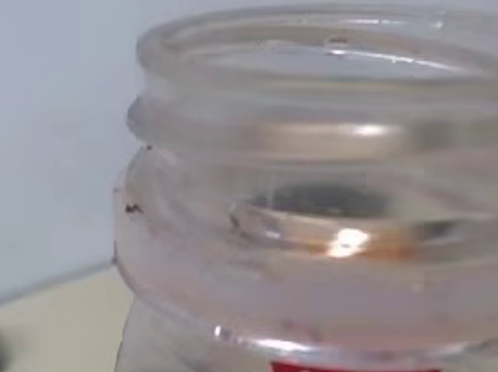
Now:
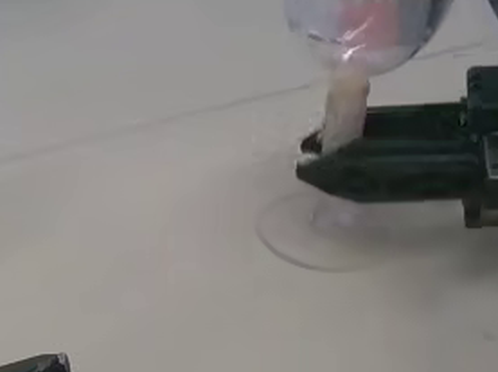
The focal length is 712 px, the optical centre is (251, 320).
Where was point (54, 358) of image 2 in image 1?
on the gripper
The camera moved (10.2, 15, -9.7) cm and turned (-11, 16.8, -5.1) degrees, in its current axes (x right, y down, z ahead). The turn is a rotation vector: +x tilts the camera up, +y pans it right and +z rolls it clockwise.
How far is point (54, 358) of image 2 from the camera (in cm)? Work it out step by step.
Match in image 1: it moves with the camera, so can't triangulate
Estimated depth ≈ 9.7 cm
